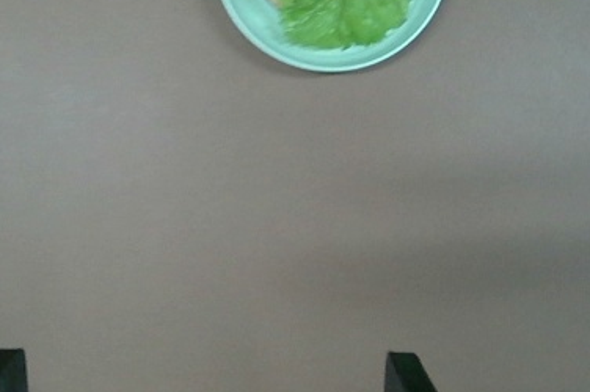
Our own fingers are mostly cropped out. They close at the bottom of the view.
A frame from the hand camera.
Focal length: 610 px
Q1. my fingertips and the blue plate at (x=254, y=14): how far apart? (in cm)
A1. 40.0

